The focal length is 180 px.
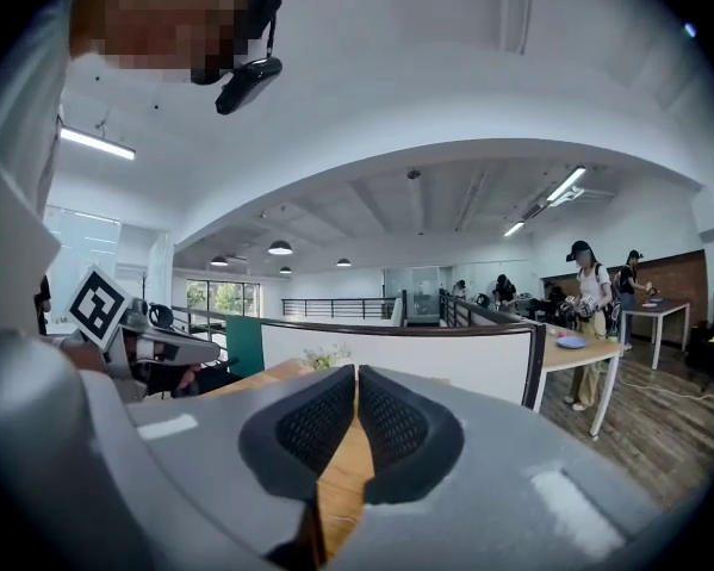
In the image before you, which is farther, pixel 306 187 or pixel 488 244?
pixel 488 244

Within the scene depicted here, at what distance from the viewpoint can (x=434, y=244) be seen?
5631 millimetres

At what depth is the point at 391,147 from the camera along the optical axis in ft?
3.338

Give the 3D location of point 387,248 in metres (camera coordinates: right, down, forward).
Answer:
(1.062, -1.265, 6.054)

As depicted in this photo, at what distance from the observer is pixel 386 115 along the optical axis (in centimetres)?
102.7

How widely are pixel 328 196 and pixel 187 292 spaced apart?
5.242m

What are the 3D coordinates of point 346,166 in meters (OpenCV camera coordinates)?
(-0.077, -0.866, 1.163)

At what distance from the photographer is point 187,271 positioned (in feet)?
14.203

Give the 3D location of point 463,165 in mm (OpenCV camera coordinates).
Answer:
(1957, -2198, 2654)

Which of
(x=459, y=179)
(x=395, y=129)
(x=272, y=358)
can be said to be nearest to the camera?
(x=395, y=129)

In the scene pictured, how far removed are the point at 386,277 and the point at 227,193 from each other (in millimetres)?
5281

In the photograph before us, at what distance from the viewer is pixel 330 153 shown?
1.190 metres

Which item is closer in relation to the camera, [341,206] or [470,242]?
[341,206]

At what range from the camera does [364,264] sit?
20.491ft

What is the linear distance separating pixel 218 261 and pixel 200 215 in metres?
3.129

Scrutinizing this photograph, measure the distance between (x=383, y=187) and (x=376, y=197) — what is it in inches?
15.61

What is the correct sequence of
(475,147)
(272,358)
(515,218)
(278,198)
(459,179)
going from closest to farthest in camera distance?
(475,147), (272,358), (278,198), (459,179), (515,218)

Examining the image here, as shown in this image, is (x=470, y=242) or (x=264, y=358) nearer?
(x=264, y=358)

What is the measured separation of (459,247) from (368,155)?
211.70 inches

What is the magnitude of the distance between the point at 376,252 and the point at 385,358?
17.854ft

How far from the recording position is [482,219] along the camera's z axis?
15.174 ft

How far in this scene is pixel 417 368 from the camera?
2.926 ft

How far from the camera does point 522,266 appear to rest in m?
4.514
